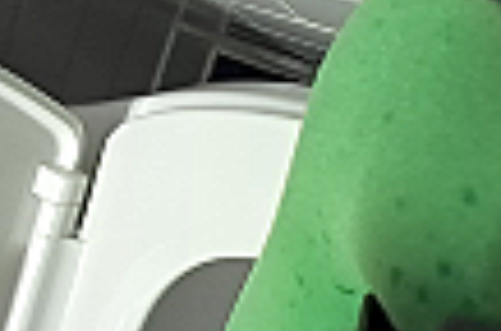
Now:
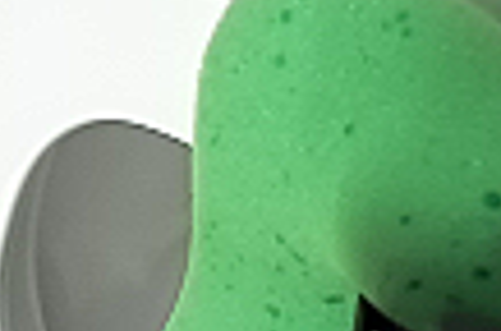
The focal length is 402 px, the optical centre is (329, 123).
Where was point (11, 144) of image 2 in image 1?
[134, 282]
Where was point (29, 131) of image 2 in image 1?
[155, 269]
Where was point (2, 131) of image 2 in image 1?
[124, 267]
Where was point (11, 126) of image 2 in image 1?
[135, 263]
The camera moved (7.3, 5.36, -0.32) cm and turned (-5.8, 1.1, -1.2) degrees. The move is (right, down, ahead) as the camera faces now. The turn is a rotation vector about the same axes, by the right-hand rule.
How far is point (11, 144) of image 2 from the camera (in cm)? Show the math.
Match in image 1: (134, 282)
Lens distortion: small
Without the rotation = (134, 282) rotated by (5.8, -1.1, 1.2) degrees = (128, 234)
Parallax in x = 128 − 11 = 117 px
Pixels from centre = 128 − 329 = -201 px
Depth = (focal length × move right − pixels from centre × move ahead) / parallax = (402 × 7.3 − (-201) × (-0.32)) / 117 = (2934.6 − 64.32) / 117 = 2870.28 / 117 = 24.5 cm
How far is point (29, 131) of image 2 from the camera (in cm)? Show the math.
Match in image 1: (155, 269)
Lens distortion: small
Without the rotation = (155, 269) rotated by (5.8, -1.1, 1.2) degrees = (149, 222)
Parallax in x = 149 − 29 = 120 px
Pixels from centre = 149 − 329 = -180 px
Depth = (focal length × move right − pixels from centre × move ahead) / parallax = (402 × 7.3 − (-180) × (-0.32)) / 120 = (2934.6 − 57.6) / 120 = 2877 / 120 = 24.0 cm
